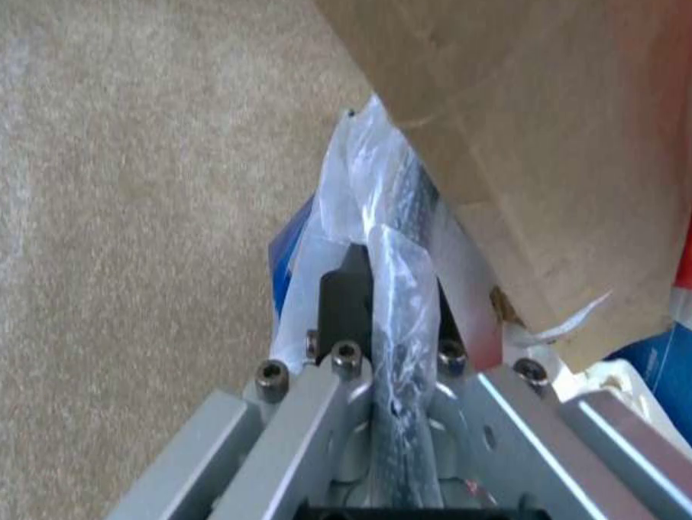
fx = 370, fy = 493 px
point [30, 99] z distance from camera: 418 millimeters
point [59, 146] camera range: 414 millimeters
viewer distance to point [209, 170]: 474 millimeters
